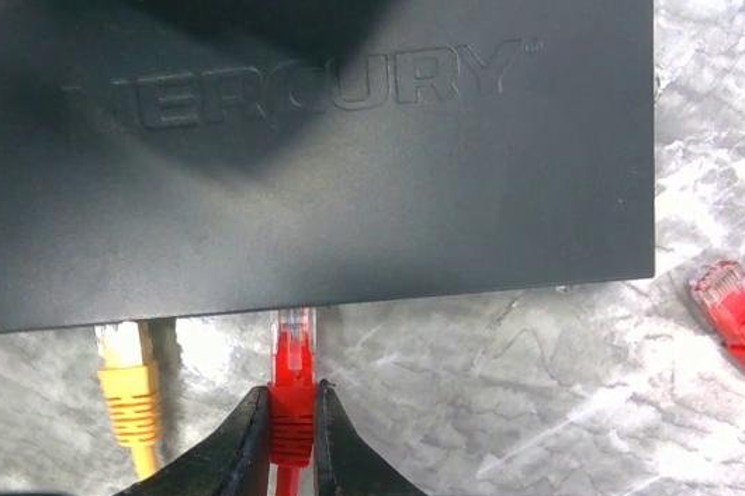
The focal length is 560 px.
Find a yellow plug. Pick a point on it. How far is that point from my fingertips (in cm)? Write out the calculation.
Where the fingertips would meet: at (291, 401), depth ~ 14.9 cm
Yellow plug: at (130, 377), depth ~ 14.4 cm
Forward = object depth - fingertip depth = 14.4 - 14.9 = -0.5 cm
Right of the fingertips ~ -4.2 cm
Down from the fingertips ~ -0.7 cm
Straight-line distance = sqrt(forward**2 + right**2 + down**2) = sqrt((-0.5)**2 + (-4.2)**2 + (-0.7)**2) = 4.3 cm
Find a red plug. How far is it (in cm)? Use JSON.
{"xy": [720, 290], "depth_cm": 15.1}
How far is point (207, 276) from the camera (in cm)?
13.1
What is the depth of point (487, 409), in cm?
15.9
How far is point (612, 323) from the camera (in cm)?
15.4
